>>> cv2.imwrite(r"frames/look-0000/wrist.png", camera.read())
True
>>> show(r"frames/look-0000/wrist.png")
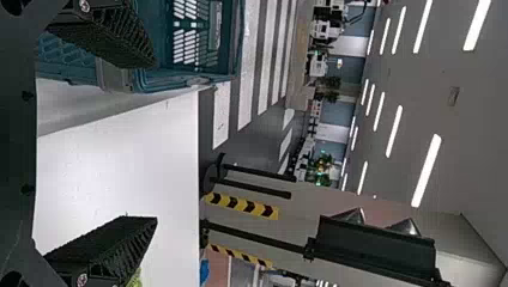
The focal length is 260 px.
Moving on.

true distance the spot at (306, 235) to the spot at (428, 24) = 5.01 metres
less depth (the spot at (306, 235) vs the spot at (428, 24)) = the spot at (306, 235)
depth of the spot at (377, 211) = 2.77 metres
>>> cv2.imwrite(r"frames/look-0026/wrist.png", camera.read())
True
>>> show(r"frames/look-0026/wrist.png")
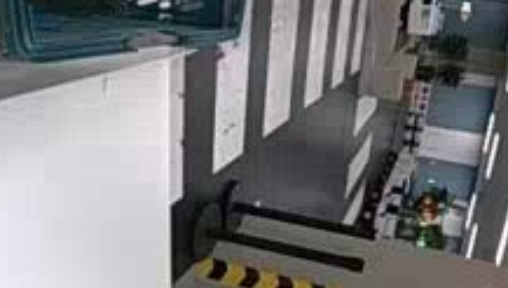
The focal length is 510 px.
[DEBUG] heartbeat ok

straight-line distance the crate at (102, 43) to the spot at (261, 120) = 3.05 metres
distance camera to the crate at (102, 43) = 0.34 metres
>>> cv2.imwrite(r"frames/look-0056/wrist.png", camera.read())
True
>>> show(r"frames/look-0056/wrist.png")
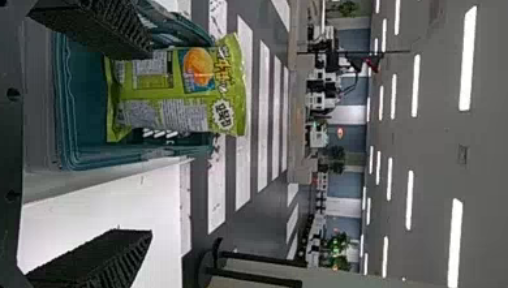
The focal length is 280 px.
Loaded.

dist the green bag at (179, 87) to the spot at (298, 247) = 9.86 metres
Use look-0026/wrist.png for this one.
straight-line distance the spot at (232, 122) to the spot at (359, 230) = 0.96 metres
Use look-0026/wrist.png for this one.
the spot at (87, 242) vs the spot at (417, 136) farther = the spot at (417, 136)
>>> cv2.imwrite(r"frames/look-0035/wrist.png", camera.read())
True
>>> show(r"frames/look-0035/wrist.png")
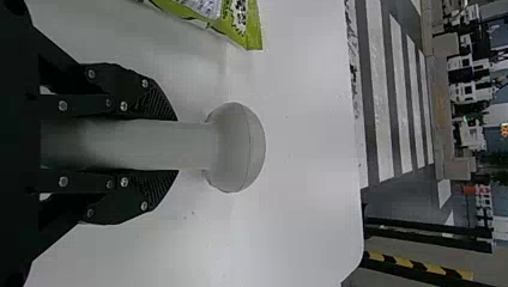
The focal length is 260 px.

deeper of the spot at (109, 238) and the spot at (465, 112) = the spot at (465, 112)
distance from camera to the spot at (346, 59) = 0.51 metres
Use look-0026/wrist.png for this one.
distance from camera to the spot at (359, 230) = 2.90 metres
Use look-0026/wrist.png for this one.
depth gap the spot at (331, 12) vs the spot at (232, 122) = 1.63 metres
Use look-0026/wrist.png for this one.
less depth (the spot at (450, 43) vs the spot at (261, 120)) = the spot at (261, 120)
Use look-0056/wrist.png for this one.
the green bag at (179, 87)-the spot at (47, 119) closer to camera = the spot at (47, 119)
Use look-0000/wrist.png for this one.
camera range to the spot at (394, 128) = 5.98 metres
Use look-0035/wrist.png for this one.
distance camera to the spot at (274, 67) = 0.34 metres
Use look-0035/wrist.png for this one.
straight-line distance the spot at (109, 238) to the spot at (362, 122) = 2.65 metres
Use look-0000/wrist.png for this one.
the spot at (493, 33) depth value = 2.87 metres
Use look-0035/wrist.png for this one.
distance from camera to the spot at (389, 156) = 3.16 metres
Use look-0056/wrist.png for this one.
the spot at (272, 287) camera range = 2.57 metres
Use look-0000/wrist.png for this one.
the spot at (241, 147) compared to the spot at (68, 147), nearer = the spot at (68, 147)
